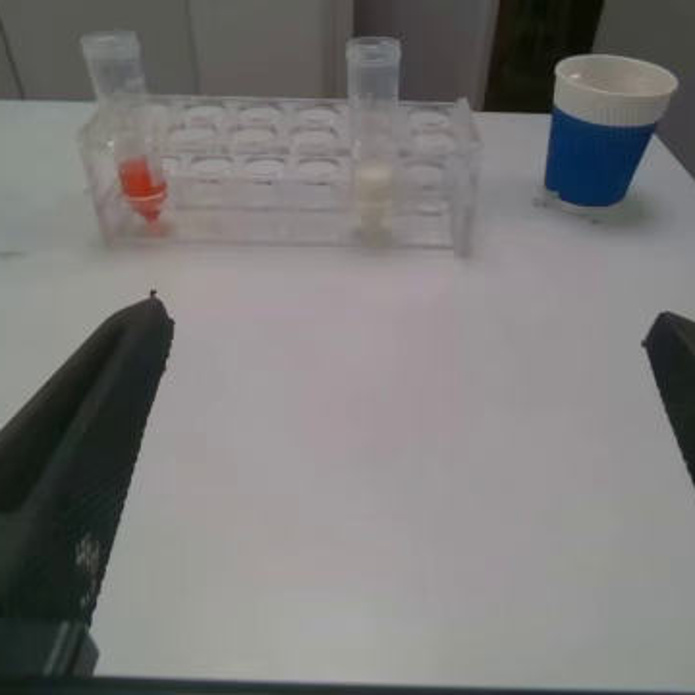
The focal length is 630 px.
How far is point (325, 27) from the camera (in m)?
1.007
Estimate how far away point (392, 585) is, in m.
0.242
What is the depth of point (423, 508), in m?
0.269
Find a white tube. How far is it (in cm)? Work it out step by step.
Location: (375, 143)
Opposite edges: (373, 37), (373, 240)
Size in the image = 240 - 37 = 203 px
Actual size ≈ 11.9 cm
Depth = focal length × actual size / size in the image = 630 × 11.9 / 203 = 36.9 cm
